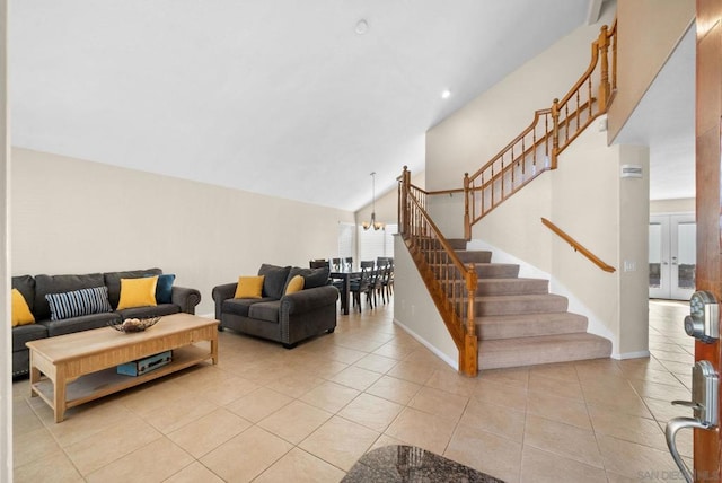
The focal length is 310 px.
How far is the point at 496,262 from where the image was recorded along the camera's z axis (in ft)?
16.5

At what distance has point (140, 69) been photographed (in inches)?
121

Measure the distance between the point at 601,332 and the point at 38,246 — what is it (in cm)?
672

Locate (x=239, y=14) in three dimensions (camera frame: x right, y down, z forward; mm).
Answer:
(-1149, -2154, 2951)

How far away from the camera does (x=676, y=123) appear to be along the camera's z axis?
3.03 metres

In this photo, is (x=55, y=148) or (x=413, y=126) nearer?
(x=55, y=148)

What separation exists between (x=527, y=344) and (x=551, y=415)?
1082mm

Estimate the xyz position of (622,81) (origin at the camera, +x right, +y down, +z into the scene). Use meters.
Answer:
(2.71, -1.66, 3.23)

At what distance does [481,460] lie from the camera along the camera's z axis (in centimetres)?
192

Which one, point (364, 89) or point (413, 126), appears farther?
point (413, 126)

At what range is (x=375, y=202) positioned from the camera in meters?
10.3

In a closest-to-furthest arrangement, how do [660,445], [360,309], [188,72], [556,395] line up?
[660,445], [556,395], [188,72], [360,309]

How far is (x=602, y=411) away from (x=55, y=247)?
594 cm

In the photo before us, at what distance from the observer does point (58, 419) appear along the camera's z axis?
7.64ft

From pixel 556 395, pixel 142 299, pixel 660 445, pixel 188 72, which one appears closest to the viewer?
pixel 660 445

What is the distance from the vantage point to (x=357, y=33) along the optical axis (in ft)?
12.1

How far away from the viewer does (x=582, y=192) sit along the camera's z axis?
3922 millimetres

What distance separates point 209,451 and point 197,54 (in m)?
3.51

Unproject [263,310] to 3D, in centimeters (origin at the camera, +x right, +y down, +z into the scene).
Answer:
(-128, 91, 409)

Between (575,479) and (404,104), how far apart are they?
5.42 m

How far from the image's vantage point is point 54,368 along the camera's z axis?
2350 mm

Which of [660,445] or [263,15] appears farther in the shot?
[263,15]

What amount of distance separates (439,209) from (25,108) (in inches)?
240
